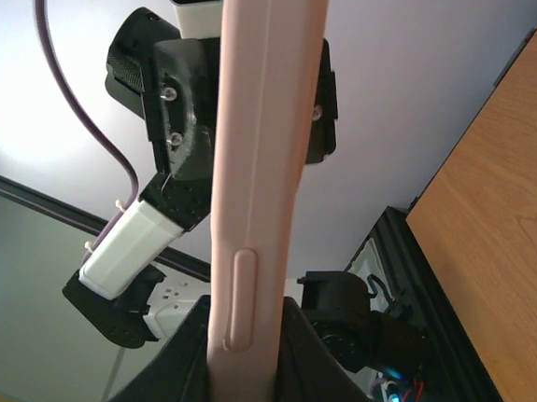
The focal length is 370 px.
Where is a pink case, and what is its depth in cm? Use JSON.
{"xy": [276, 0], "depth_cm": 5.0}
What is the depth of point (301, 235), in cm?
72.9
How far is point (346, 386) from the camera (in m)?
0.055
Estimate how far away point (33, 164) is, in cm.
74.8
